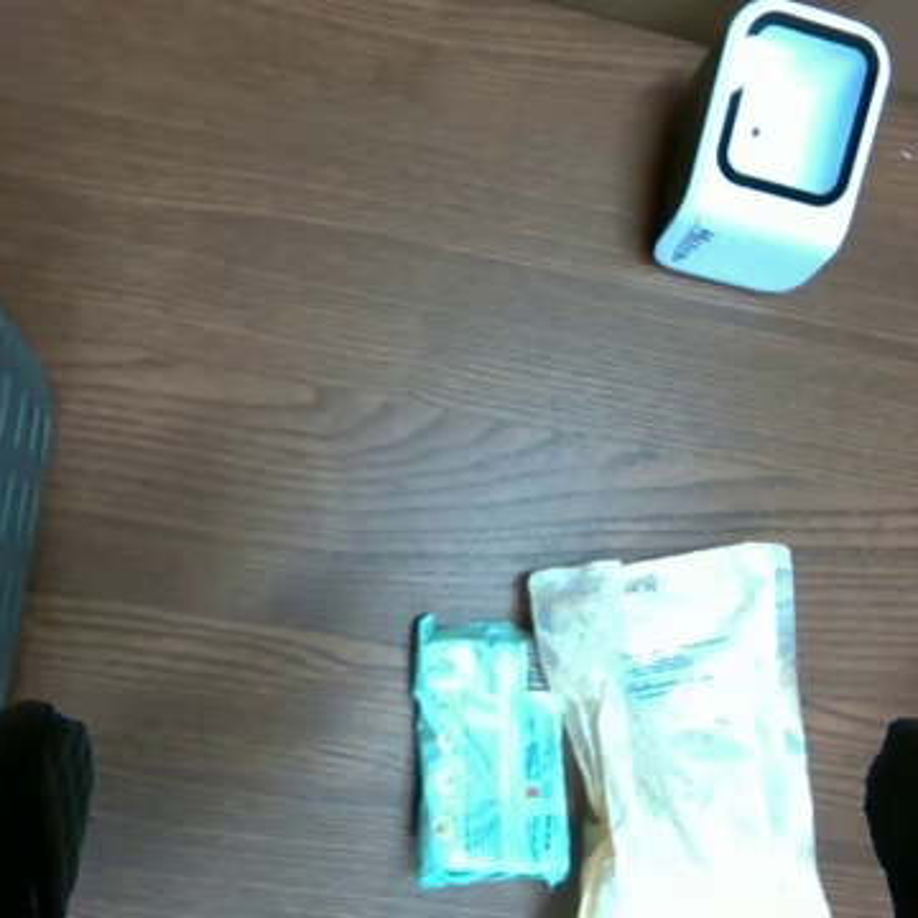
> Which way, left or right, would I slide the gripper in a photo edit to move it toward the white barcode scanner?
Right.
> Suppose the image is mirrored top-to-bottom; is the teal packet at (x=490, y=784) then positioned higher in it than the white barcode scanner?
Yes.
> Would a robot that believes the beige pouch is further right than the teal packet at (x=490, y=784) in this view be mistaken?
No.
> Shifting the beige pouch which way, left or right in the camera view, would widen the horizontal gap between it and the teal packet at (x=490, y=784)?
Right.
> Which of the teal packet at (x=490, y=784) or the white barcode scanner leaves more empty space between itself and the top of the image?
The teal packet.
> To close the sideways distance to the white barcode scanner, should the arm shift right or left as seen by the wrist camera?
Right.
